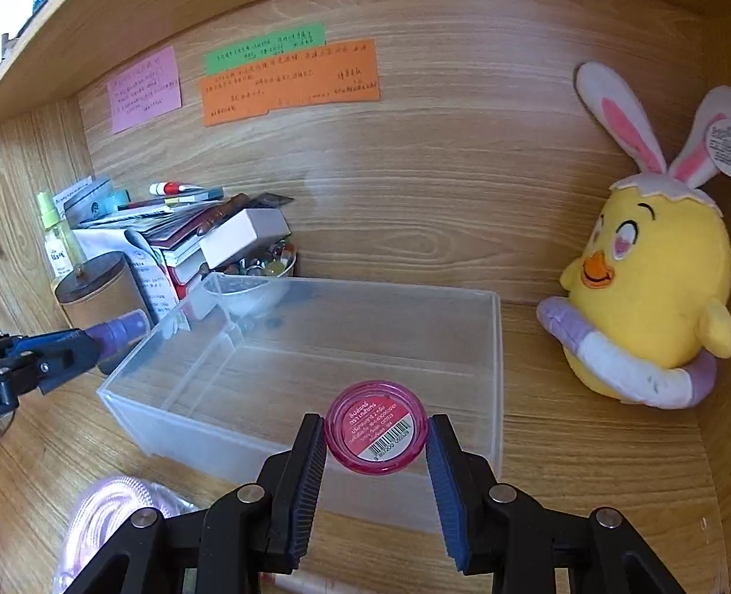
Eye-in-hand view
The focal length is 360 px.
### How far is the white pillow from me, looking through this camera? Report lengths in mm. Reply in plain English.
This image doesn't seem to have a white pillow in it.

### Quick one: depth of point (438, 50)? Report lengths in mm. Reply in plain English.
The z-distance from the camera to point (438, 50) is 261 millimeters.

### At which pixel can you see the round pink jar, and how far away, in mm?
(376, 429), 115 millimeters

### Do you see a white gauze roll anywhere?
No.

